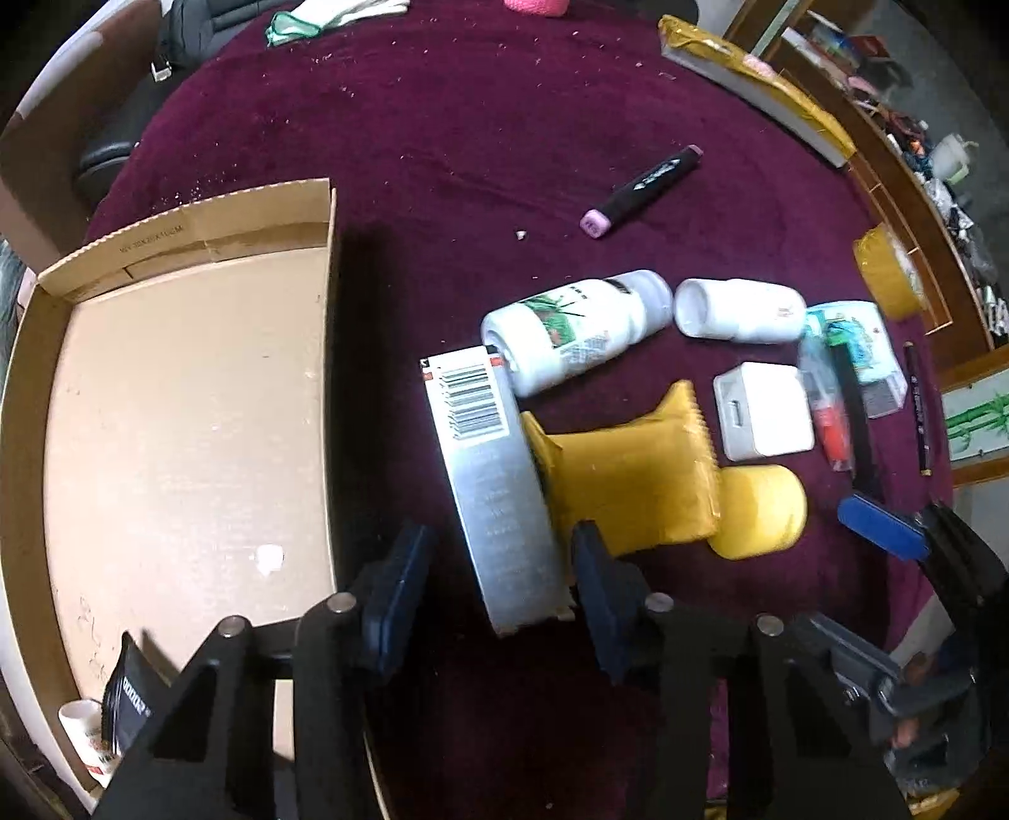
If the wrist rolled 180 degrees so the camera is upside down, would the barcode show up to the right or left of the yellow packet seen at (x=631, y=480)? right
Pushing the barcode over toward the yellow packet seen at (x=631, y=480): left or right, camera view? right
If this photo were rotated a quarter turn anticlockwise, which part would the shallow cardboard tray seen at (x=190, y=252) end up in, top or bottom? bottom
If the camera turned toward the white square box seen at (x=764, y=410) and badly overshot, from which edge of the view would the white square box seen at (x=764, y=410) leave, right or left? left
